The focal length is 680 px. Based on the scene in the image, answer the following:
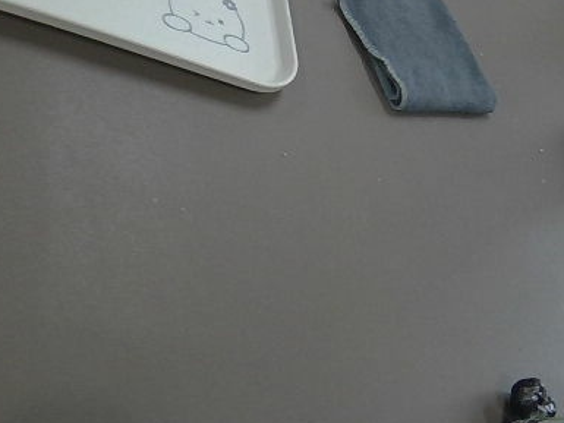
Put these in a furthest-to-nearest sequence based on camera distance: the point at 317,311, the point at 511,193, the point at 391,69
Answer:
1. the point at 511,193
2. the point at 391,69
3. the point at 317,311

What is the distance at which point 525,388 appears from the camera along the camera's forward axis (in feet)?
1.336

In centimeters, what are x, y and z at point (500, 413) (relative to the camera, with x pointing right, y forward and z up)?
(13.1, 40.8, -12.1)

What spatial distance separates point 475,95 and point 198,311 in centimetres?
33.1

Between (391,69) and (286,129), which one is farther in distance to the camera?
(391,69)

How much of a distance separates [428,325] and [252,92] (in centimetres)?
17.9

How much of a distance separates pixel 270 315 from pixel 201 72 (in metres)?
0.152

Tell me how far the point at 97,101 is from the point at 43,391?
0.157 metres

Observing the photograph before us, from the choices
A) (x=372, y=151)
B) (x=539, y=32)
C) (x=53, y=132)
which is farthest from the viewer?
(x=539, y=32)

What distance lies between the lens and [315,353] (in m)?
0.354

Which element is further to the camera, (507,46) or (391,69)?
(507,46)

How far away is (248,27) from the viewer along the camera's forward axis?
453 millimetres

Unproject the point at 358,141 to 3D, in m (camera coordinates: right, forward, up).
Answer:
(0.051, 0.462, 0.047)

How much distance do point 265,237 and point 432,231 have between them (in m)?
0.138

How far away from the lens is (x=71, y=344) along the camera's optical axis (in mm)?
285

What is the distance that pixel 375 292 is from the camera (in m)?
0.401

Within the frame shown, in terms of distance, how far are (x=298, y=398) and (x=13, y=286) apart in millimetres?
145

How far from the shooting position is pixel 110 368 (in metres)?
0.289

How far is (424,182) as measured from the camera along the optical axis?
480 millimetres

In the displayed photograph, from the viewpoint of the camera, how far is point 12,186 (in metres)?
0.307

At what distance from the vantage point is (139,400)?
0.289 m

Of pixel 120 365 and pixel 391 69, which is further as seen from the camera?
pixel 391 69

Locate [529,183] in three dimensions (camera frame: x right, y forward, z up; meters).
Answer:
(0.199, 0.557, 0.022)
